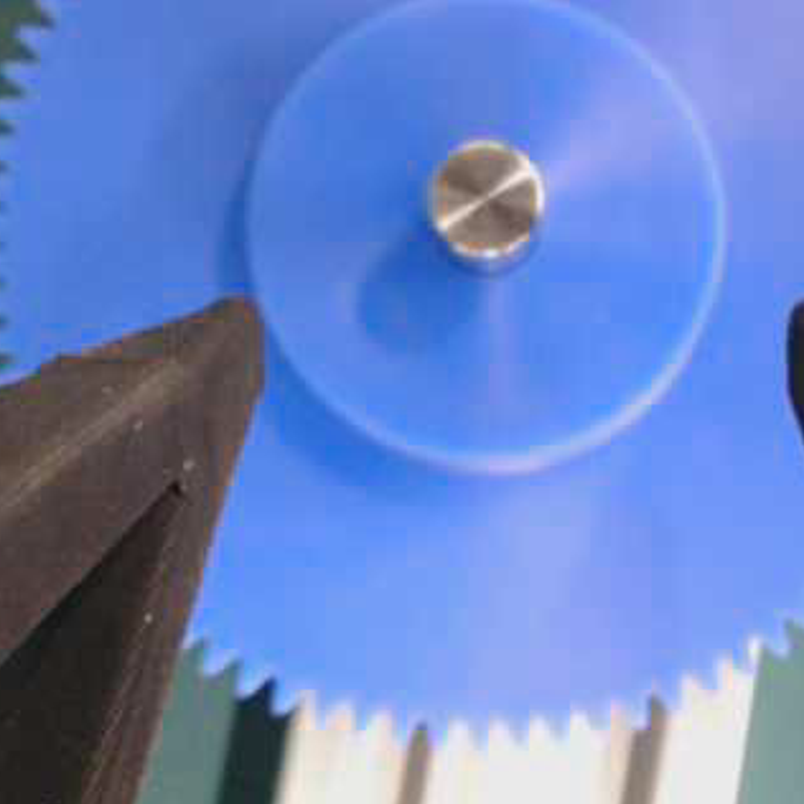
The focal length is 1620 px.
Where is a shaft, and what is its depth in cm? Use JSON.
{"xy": [487, 202], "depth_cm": 14.4}
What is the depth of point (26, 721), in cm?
12.6
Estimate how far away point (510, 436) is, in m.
0.160
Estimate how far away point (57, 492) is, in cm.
10.9
